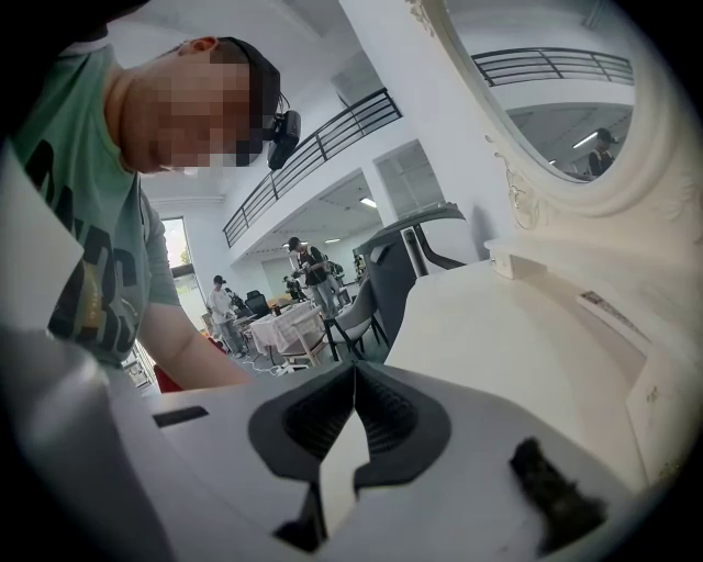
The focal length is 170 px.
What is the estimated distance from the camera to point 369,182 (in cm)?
238.3

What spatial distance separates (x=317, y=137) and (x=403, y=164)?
1.775m

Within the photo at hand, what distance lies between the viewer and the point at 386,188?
238.0 centimetres

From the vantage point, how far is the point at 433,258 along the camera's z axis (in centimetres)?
82.2

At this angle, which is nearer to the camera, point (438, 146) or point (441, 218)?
point (441, 218)

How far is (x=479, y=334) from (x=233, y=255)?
6406mm

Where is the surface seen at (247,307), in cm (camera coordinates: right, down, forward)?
(-250.4, 52.0, 338.7)

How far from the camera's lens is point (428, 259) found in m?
0.830

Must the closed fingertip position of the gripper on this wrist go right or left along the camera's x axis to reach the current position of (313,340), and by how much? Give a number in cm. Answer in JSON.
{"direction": "left", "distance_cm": 37.3}

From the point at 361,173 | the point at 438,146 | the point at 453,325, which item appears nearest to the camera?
the point at 453,325

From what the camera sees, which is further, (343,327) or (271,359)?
(271,359)

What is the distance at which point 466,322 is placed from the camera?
0.301m

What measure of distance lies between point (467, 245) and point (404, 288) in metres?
0.417

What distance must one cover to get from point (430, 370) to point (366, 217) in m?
5.891

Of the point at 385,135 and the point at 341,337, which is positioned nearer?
the point at 341,337

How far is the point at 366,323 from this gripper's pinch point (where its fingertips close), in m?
1.197

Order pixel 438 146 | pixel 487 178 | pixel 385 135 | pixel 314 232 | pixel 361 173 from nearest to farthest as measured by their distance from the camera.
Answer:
pixel 487 178 → pixel 438 146 → pixel 385 135 → pixel 361 173 → pixel 314 232

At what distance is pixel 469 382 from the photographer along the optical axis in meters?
0.175

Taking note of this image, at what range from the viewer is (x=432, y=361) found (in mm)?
243

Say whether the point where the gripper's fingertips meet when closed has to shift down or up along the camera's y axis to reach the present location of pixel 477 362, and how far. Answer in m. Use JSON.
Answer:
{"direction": "down", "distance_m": 0.061}

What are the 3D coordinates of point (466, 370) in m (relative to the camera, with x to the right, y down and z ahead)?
(0.156, 0.122, 0.196)

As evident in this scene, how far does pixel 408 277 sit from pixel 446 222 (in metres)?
0.362

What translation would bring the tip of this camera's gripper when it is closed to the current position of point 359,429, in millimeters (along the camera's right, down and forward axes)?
(11, 133, 66)

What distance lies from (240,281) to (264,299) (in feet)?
7.383

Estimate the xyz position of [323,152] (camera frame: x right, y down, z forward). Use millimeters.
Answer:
(-645, -2575, 2662)

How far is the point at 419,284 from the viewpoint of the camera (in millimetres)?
639

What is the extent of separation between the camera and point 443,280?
584 millimetres
